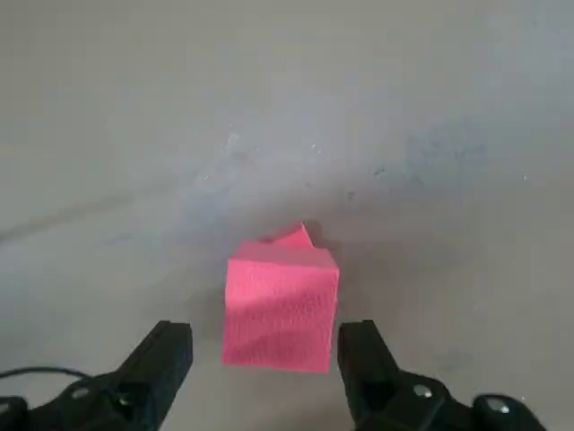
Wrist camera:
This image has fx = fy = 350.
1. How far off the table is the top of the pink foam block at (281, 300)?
12.4 cm.
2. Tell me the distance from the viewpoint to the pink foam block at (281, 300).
18.1 cm.
